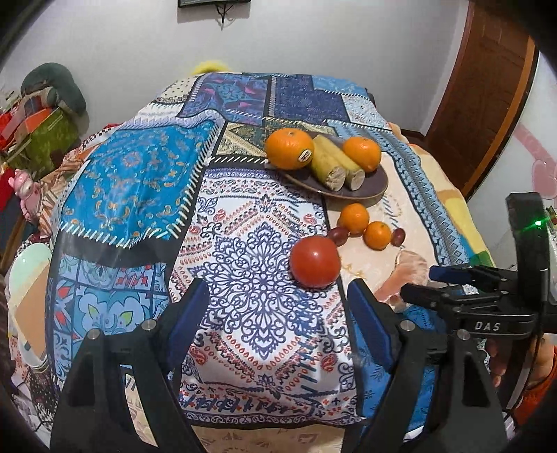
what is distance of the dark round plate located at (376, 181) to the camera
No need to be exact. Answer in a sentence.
That's 0.31 m.
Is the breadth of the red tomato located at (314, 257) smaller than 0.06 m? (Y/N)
Y
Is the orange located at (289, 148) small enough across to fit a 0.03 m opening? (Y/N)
N
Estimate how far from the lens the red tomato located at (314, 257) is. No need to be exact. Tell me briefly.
0.18 m from the camera.
